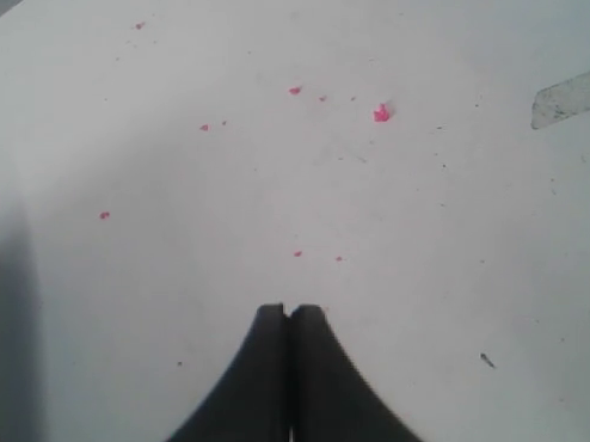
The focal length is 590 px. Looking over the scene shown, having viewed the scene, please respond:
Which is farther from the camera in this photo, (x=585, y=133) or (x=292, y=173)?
(x=292, y=173)

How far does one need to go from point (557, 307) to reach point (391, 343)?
0.232 ft

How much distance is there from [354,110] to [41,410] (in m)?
0.235

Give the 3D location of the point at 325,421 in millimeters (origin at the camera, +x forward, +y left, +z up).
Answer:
(78, -4, -26)

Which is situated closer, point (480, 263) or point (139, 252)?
point (480, 263)

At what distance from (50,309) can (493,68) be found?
28.3 cm

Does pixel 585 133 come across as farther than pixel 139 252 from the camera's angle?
No

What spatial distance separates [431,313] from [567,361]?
0.183 ft

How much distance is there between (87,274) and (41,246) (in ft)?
0.153

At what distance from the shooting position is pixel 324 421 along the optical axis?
78 millimetres

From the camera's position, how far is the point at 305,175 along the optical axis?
0.325 meters

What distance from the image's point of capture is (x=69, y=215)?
0.373 meters

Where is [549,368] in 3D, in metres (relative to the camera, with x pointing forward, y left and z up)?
(0.243, -0.102, -0.059)

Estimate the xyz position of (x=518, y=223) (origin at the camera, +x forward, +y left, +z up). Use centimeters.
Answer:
(27.3, -10.2, -0.1)

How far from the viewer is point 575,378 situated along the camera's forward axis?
23.8 cm

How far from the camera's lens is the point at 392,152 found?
1.026ft

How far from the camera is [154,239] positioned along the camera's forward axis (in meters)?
0.341

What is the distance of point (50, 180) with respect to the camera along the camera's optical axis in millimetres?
394

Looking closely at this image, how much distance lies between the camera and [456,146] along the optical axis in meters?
0.301

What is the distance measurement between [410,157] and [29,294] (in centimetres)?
23.9

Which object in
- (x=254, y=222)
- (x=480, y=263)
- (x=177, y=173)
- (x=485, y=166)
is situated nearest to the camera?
(x=480, y=263)

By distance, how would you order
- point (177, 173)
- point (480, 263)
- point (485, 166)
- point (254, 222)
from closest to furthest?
1. point (480, 263)
2. point (485, 166)
3. point (254, 222)
4. point (177, 173)

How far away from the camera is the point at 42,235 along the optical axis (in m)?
0.374
